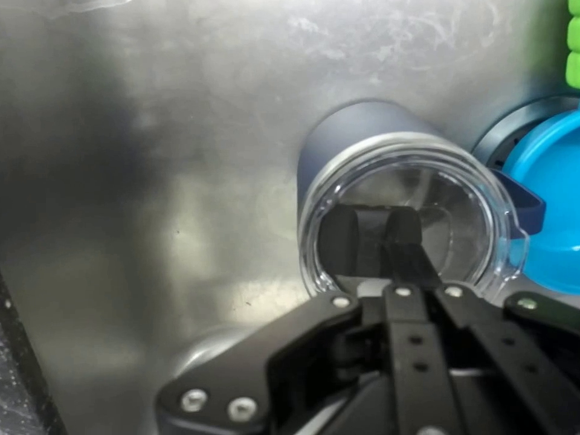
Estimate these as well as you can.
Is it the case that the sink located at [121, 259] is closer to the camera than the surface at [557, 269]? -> No.
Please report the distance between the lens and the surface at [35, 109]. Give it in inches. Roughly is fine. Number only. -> 11
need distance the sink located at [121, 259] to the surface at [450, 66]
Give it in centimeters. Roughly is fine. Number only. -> 25
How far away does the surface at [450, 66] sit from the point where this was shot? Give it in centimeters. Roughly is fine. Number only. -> 25
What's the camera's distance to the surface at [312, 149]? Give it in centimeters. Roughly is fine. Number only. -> 24
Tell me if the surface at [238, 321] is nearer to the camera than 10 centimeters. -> No.
